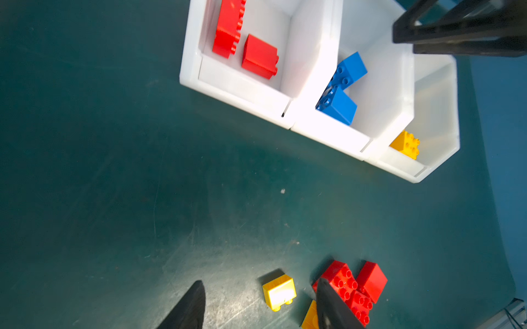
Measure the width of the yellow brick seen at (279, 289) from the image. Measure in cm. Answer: 3.3 centimetres
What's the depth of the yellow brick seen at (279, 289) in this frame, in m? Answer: 0.192 metres
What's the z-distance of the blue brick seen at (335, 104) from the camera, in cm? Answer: 22.6 centimetres
